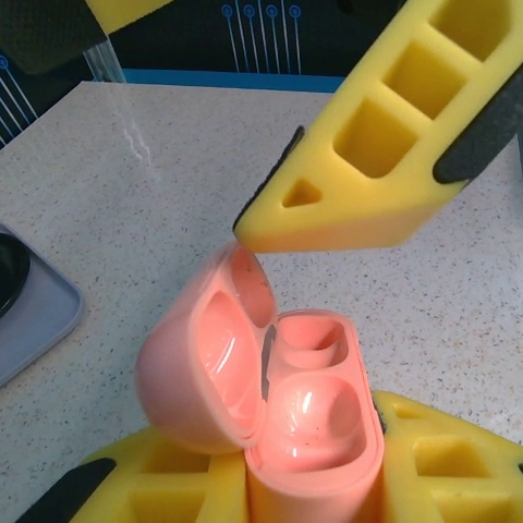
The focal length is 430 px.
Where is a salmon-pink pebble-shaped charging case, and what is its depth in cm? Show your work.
Location: (233, 375)
Endpoints: (177, 301), (371, 488)
Size in pixels = √((371 - 177)² + (488 - 301)²) = 269 px
Real size ≈ 3.9 cm
Depth = focal length · real size / size in pixels = 430 · 3.9 / 269 = 6.2 cm
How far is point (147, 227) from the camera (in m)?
0.471
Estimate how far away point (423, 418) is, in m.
0.074
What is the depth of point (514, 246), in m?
0.414
